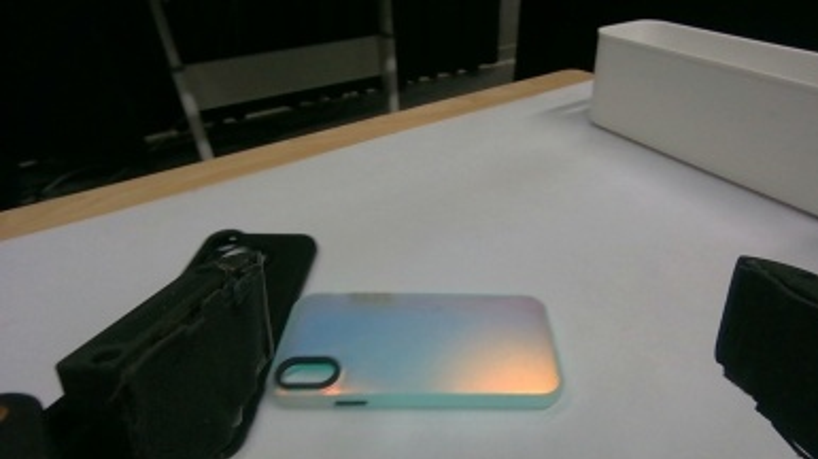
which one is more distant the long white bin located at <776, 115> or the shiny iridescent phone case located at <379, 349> the long white bin
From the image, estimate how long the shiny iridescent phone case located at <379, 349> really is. 14.2 cm
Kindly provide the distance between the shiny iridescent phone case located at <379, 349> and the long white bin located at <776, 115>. 34.5 cm
